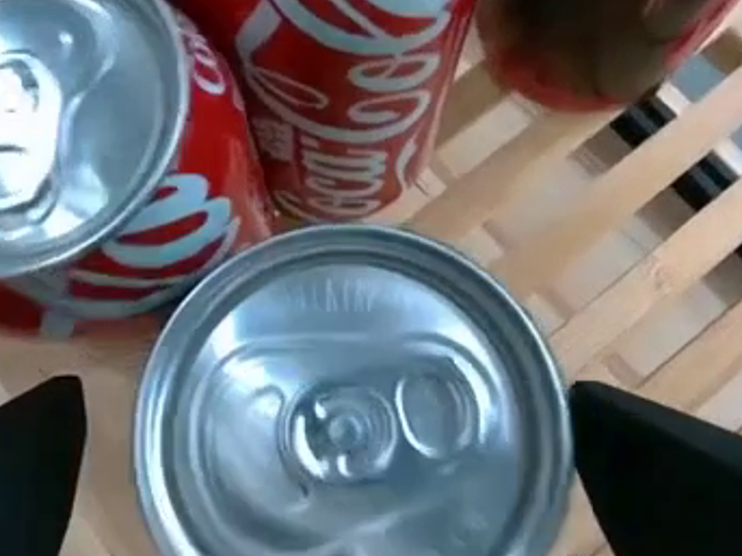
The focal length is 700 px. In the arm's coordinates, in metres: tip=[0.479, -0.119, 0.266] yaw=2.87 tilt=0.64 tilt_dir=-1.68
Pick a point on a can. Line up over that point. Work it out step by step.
Can: at (353, 435)
Where the gripper would land: (345, 403)
Gap right in the image ≈ 0.002 m
Gap up in the image ≈ -0.006 m
Image right, in the arm's axes = (cos(yaw), sin(yaw)) = (cos(2.87), sin(2.87)) = (-0.963, 0.268)
Image up, in the arm's axes = (-sin(yaw), cos(yaw)) = (-0.268, -0.963)
Move = gap right * image right + gap up * image up = 0.002 * (-0.963, 0.268) + (-0.006) * (-0.268, -0.963) = (0.000, 0.006) m
New position = tip + move = (0.479, -0.119) + (0.000, 0.006) = (0.479, -0.113) m
Distance to move = sqrt(0.000^2 + 0.006^2) = 0.006 m
Already lined up (within 0.02 m)? 0.006 < 0.02, so yes
